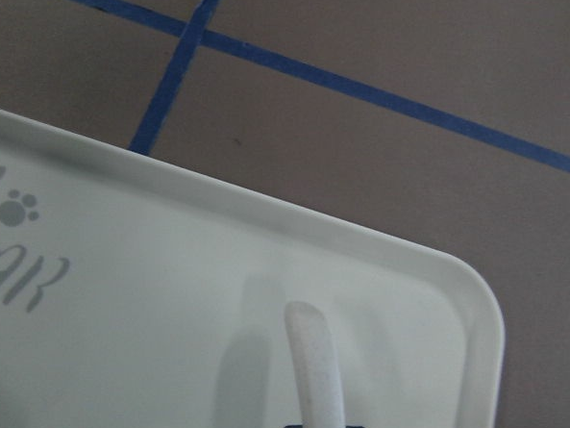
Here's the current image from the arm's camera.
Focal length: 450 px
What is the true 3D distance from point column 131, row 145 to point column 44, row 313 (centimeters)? 8.0 centimeters.
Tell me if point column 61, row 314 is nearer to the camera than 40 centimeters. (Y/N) Y.
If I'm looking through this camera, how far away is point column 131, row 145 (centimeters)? 20.7 centimeters.
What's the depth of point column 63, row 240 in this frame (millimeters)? 188 millimeters.
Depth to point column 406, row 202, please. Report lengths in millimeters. 221 millimeters.
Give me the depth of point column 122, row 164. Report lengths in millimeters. 196 millimeters.
